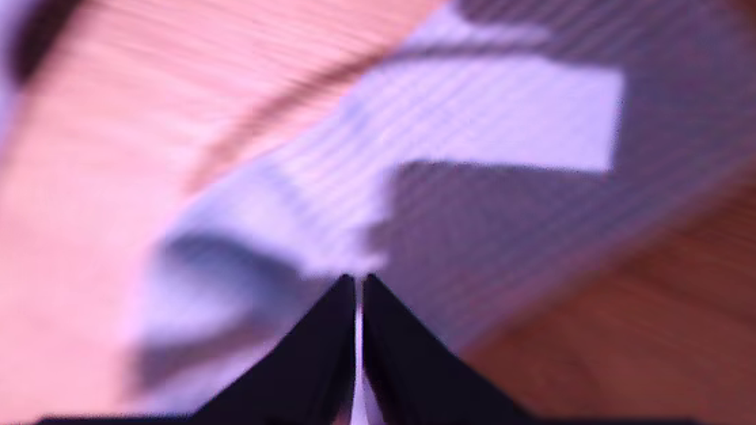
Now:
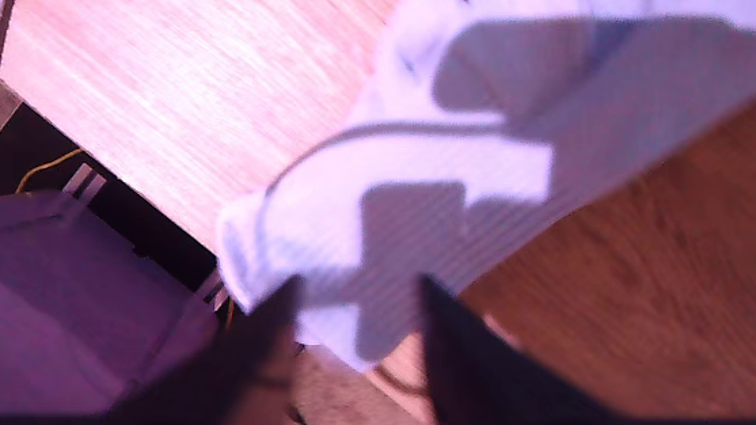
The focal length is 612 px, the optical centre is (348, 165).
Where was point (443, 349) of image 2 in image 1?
on the gripper
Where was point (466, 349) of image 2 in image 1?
on the gripper
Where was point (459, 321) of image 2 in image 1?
on the gripper
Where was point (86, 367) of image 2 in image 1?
out of view
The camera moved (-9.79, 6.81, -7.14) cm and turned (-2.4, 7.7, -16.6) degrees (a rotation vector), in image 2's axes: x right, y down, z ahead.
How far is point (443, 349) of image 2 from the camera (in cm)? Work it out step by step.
In image 1: it moves with the camera, so can't triangulate
Depth ≈ 10.5 cm
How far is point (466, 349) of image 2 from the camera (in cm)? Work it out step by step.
In image 1: it moves with the camera, so can't triangulate
Depth ≈ 9.6 cm
